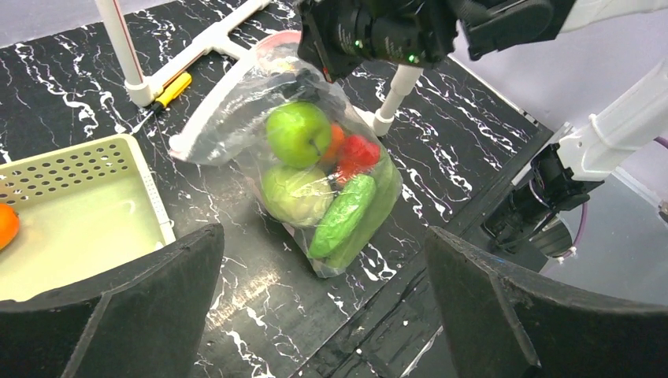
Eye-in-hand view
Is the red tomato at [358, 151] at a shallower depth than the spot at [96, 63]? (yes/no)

yes

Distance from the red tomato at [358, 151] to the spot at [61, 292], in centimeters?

37.8 centimeters

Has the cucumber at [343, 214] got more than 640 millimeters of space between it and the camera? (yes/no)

no

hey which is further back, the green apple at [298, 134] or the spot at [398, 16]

the green apple at [298, 134]

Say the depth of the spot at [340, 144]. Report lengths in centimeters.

42.8 centimeters

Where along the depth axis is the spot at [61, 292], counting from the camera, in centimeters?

7.6 centimeters

